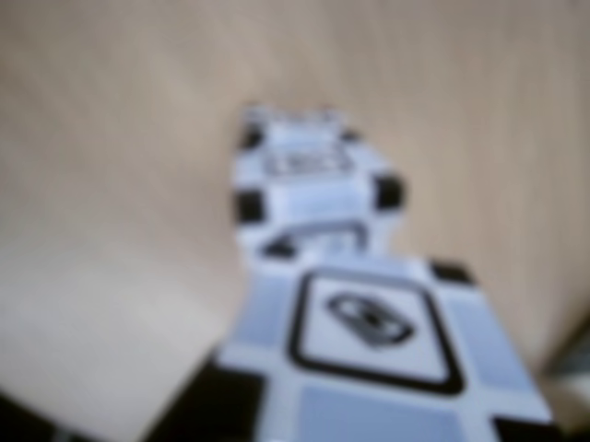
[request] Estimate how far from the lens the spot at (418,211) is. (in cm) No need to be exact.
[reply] 17 cm
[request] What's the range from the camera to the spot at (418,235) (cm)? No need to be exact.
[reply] 18 cm
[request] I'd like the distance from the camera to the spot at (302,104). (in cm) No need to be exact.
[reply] 15 cm
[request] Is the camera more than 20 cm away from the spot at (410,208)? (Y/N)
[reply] N
